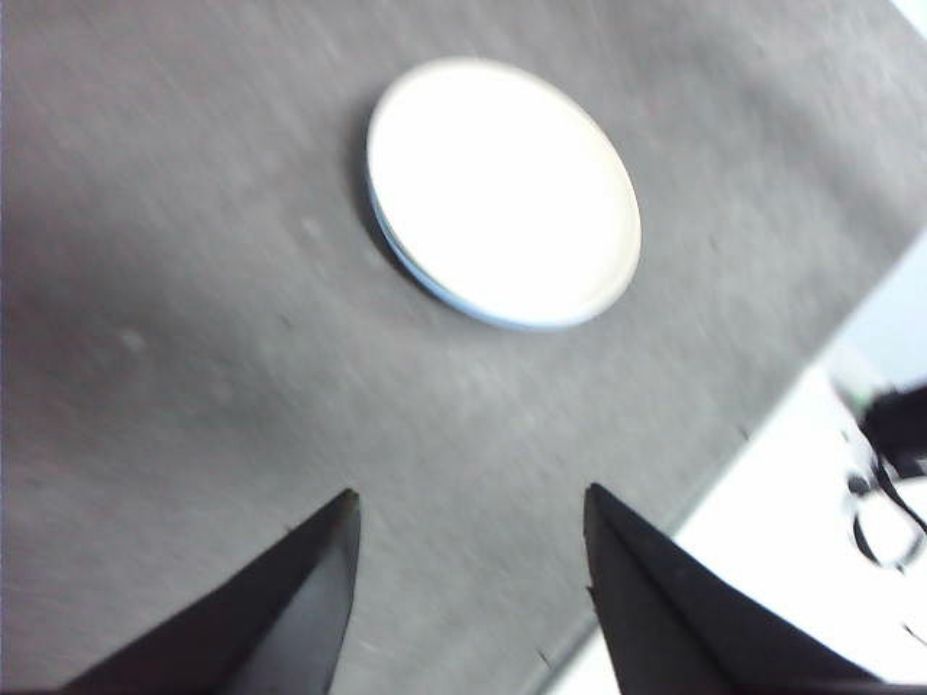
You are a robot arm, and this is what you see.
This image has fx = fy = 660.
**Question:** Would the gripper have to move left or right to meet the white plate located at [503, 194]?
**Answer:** right

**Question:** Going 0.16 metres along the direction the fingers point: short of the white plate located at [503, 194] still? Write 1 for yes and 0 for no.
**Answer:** 1

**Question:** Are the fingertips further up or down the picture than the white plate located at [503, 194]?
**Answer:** down

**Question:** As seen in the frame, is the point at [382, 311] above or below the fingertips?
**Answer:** above

